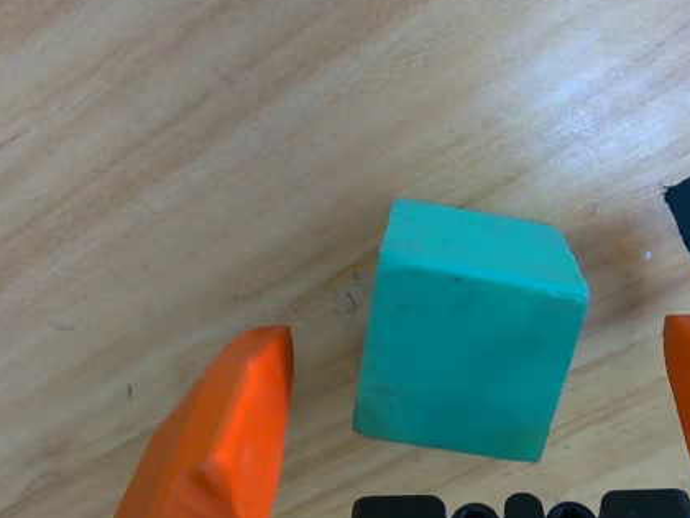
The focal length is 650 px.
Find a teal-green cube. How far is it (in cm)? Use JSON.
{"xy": [480, 295], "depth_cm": 11.9}
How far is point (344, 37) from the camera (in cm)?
13.9
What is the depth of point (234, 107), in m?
0.146
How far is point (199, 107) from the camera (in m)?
0.146
